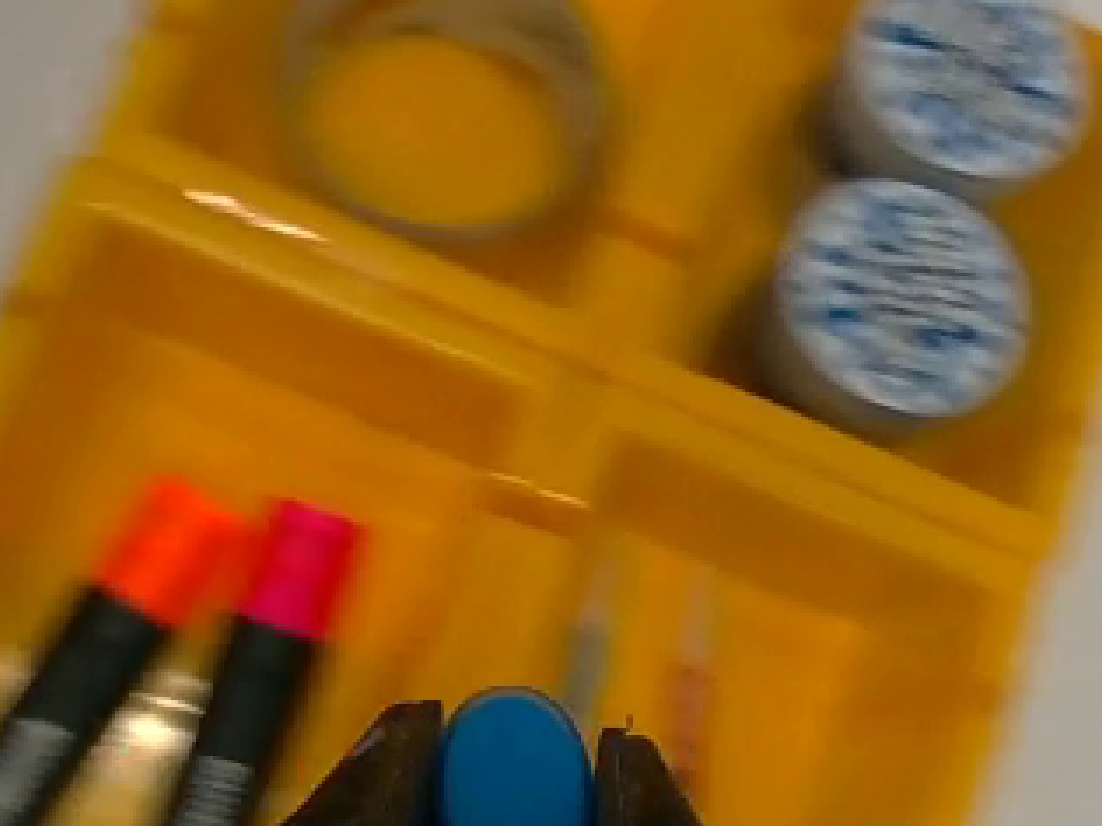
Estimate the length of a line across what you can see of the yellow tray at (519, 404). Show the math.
Physical size ≈ 23.7 cm
Edges: (10, 283), (1000, 718)
Size in pixels = √((1000 − 10)² + (718 − 283)²) = 1081 px
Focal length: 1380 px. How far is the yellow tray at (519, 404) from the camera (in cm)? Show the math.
Depth = focal length × physical size ÷ size in pixels = 1380 × 23.7 ÷ 1081 = 30.3 cm
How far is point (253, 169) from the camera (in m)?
0.36
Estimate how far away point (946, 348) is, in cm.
33.4
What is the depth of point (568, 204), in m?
0.35
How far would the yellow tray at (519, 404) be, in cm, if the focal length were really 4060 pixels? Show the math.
Depth = focal length × physical size ÷ size in pixels = 4060 × 23.7 ÷ 1081 = 89.0 cm
